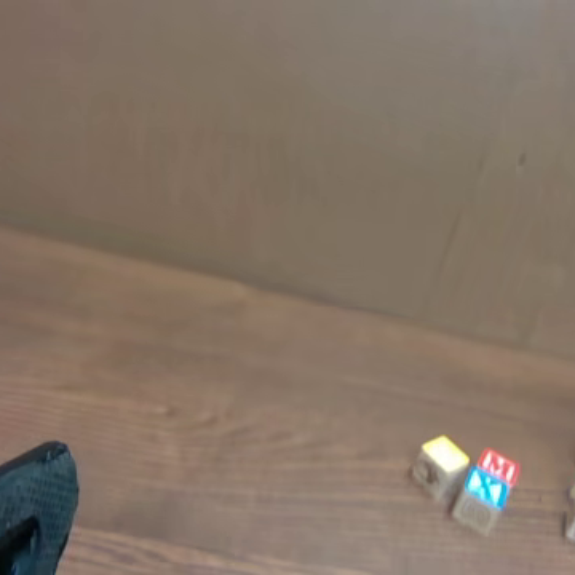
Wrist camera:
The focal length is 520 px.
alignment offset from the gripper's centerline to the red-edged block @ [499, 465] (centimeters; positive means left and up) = (-13.0, -24.1)
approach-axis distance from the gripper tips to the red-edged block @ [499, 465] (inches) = 9.6
